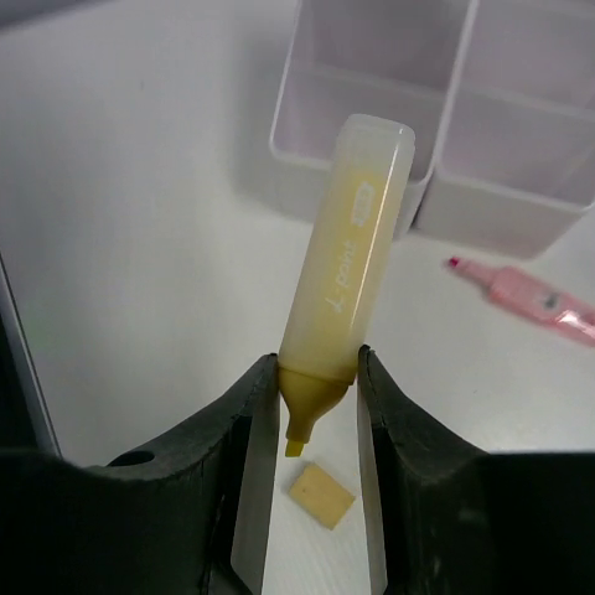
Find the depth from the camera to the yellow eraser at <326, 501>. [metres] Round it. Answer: Approximately 0.27 m.
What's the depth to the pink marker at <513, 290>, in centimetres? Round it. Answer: Approximately 31 cm.
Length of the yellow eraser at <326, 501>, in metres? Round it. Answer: Approximately 0.03 m.
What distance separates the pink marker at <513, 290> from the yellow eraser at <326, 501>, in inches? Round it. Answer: Approximately 7 in.
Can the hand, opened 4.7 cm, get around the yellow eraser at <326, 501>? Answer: Yes.
